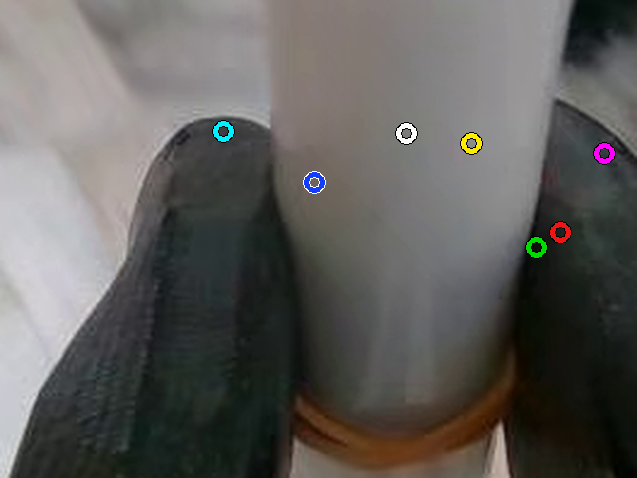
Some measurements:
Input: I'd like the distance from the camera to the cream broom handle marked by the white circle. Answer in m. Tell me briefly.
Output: Roughly 0.065m from the viewpoint.
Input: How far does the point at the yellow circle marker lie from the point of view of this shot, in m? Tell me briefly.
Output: Roughly 0.066m from the viewpoint.
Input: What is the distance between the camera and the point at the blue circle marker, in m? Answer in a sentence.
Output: The depth is 0.072m.
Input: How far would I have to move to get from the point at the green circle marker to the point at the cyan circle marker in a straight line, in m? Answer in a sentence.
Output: It comes to 0.027m.
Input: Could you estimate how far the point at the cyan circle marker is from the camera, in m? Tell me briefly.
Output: 0.083m.
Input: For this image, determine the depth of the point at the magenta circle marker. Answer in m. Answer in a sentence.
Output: It's 0.081m away.
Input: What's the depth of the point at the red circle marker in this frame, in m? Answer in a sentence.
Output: The point at the red circle marker sits about 0.073m away.
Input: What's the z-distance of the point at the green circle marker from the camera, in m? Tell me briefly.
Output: 0.075m.
